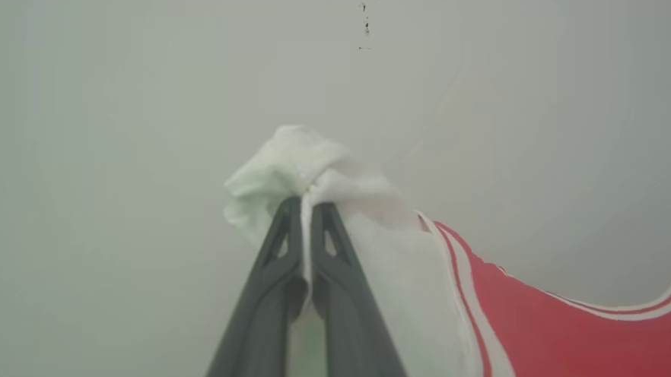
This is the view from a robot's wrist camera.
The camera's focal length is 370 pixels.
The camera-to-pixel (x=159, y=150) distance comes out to 42.6 centimeters.
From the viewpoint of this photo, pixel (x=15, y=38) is 36.0 centimeters away.
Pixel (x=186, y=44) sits 40.9 centimeters from the camera.
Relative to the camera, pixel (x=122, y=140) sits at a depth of 41.2 centimeters.
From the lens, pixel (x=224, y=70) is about 42.6 centimeters away.
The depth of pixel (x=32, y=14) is 36.1 centimeters.
